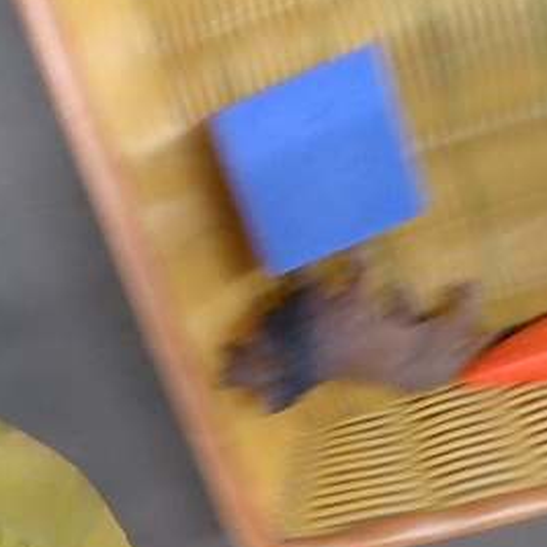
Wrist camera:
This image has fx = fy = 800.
**Question:** More than 12 cm wide: is that true of the cube?
**Answer:** No.

**Question:** Quick one: depth of the cube in centimetres? Leave out the unit.
**Answer:** 27.7

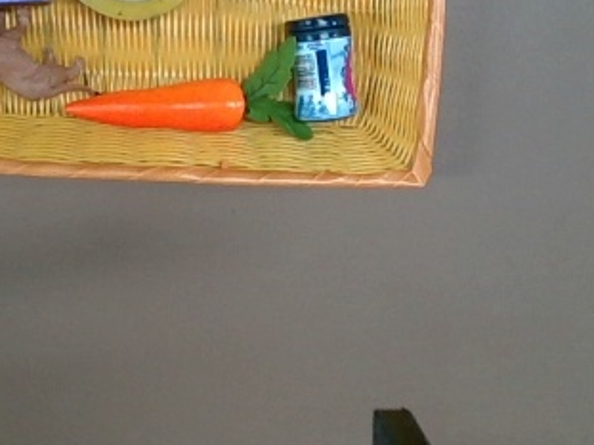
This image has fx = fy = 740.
**Question:** More than 7 cm wide: is that true of the small can?
**Answer:** No.

**Question:** Quick one: depth of the small can in centimetres? Leave out the unit.
**Answer:** 55.4

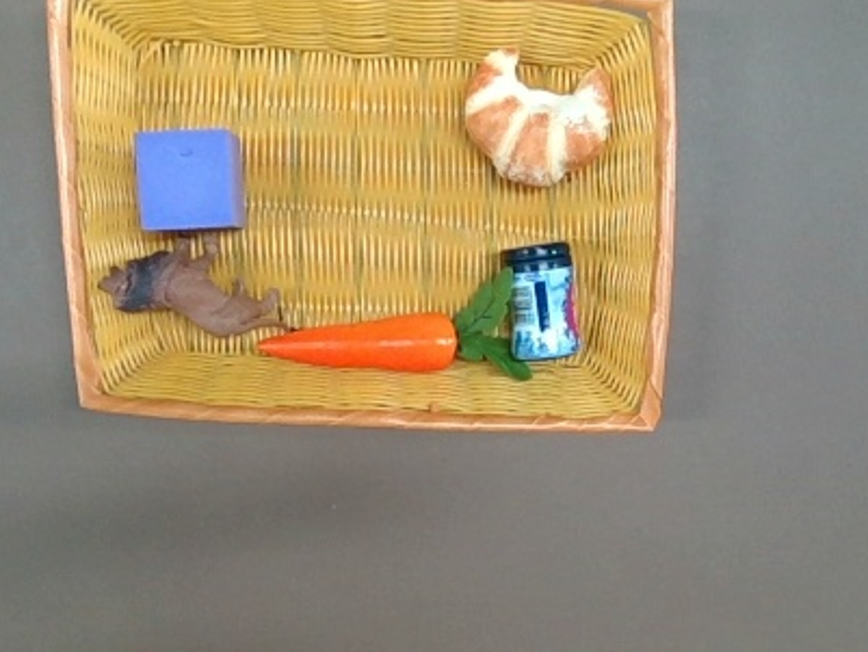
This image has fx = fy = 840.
**Question:** Quick one: depth of the orange carrot at [418, 341] in centimetres? Leave out the unit.
**Answer:** 58.5

